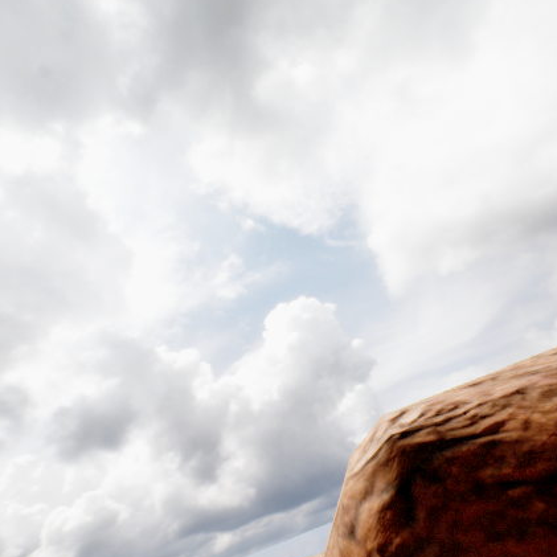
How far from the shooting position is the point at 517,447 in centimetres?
394

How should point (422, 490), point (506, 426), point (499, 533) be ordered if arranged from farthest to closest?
point (506, 426) → point (422, 490) → point (499, 533)

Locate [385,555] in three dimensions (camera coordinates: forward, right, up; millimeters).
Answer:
(3782, 1034, -2693)

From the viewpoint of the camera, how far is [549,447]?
12.6 ft

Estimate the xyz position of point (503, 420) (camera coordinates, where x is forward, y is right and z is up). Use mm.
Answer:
(4517, 2531, -1622)

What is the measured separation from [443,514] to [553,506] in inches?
36.4

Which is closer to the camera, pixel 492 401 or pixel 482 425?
pixel 482 425

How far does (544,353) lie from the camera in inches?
360

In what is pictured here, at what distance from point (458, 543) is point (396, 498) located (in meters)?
0.69

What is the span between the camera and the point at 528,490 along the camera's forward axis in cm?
353

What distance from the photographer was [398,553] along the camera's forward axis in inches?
145

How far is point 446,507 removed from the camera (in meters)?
3.74

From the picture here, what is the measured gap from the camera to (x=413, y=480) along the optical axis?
160 inches

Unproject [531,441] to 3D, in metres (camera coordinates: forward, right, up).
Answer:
(3.97, 2.52, -1.65)

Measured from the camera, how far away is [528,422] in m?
4.34

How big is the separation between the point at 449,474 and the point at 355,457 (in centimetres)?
188

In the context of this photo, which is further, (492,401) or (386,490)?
(492,401)

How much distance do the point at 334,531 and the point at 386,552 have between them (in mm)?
1244

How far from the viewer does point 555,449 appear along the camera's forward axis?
3.81 meters

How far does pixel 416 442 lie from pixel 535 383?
2.25m

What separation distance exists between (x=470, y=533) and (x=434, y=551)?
359 millimetres

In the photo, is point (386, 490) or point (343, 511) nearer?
point (386, 490)

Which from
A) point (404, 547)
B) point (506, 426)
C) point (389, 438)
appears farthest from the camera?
point (389, 438)
